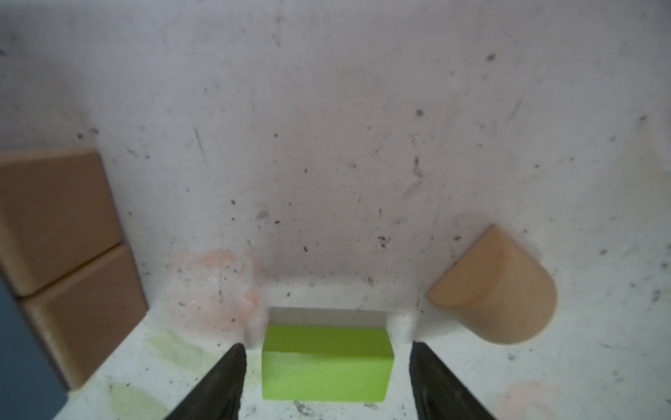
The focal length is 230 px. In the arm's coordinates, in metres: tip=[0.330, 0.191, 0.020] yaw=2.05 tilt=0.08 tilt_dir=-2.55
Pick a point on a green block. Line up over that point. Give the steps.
Green block: at (327, 371)
Where the gripper would land: (326, 357)
Error right in the image: about 0.001 m
Error up in the image: about 0.000 m
Image right, in the arm's axes = (cos(yaw), sin(yaw)) = (cos(2.05), sin(2.05)) = (-0.461, 0.887)
Image up, in the arm's axes = (-sin(yaw), cos(yaw)) = (-0.887, -0.461)
Move = error right * image right + error up * image up = 0.001 * (-0.461, 0.887) + 0.000 * (-0.887, -0.461) = (0.000, 0.001) m
New position = tip + move = (0.330, 0.191) + (0.000, 0.001) = (0.330, 0.192) m
Length of the move = sqrt(0.000^2 + 0.001^2) = 0.001 m
Lined up before the move (within 0.02 m)? 0.001 < 0.02, so yes
